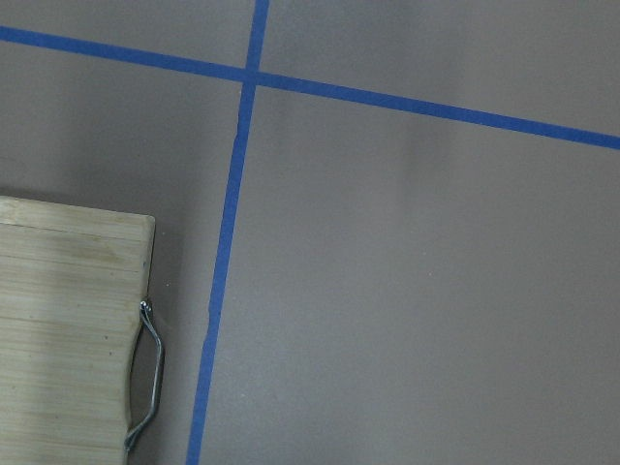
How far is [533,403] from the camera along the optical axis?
37.5cm

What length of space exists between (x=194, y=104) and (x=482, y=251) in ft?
0.840

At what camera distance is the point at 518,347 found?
37.1 cm

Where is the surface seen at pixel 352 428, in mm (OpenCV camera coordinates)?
(33, 160, 364)

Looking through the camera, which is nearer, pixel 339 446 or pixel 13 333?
pixel 13 333

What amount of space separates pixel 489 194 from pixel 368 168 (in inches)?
3.99

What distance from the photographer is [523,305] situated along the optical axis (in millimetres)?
370

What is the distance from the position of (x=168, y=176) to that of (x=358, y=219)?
0.151 metres

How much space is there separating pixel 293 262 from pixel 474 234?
0.486 ft

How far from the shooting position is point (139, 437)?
1.149 feet

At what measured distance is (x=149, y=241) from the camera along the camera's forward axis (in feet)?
1.078

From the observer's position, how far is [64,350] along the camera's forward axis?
325 mm

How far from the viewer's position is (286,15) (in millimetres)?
342

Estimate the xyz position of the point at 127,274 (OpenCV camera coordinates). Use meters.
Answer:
(-0.134, 0.032, 0.326)

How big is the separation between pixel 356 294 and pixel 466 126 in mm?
160

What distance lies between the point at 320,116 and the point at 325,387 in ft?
0.705

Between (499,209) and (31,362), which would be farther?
(499,209)

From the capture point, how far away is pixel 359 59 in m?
0.348

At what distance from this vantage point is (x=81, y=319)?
325 mm

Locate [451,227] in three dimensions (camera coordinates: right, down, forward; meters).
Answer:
(0.113, -0.003, 0.361)

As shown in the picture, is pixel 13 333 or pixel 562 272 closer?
pixel 13 333
